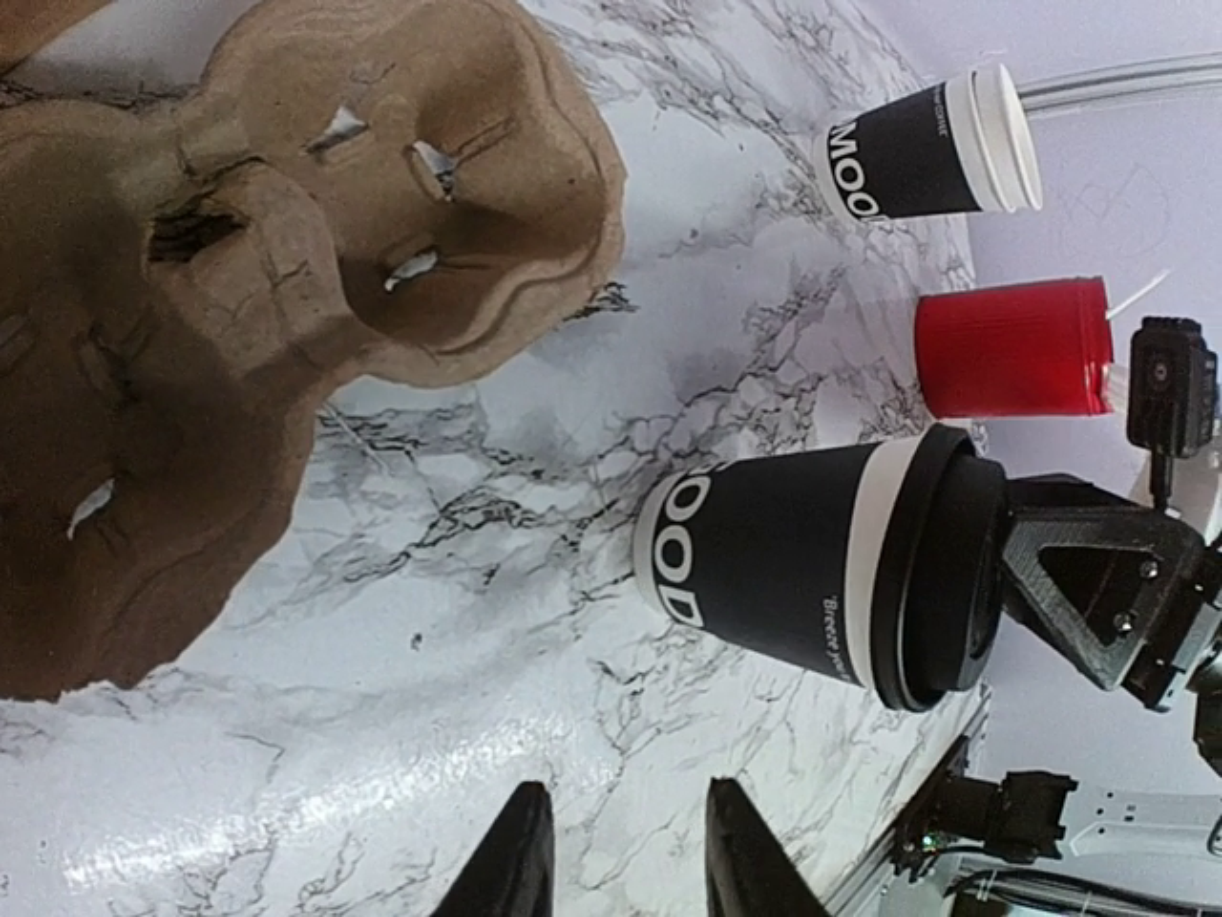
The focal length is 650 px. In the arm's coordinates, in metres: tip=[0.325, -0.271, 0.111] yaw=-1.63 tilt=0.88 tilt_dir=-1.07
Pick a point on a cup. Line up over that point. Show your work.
Cup: at (846, 564)
Going straight down, the gripper lands at: (364, 663)
Offset right in the image ≈ 0.096 m
Offset up in the image ≈ 0.027 m
Image right, in the arm's axes = (cos(yaw), sin(yaw)) = (cos(-1.63), sin(-1.63)) = (-0.059, -0.998)
Image up, in the arm's axes = (-sin(yaw), cos(yaw)) = (0.998, -0.059)
Move = offset right × image right + offset up × image up = 0.096 × (-0.059, -0.998) + 0.027 × (0.998, -0.059) = (0.021, -0.097) m
Goal = tip + move = (0.325, -0.271) + (0.021, -0.097) = (0.346, -0.368) m
Length of the move = √(0.021² + (-0.097)²) = 0.099 m
Already lined up (within 0.02 m)? 0.099 ≥ 0.02, so no
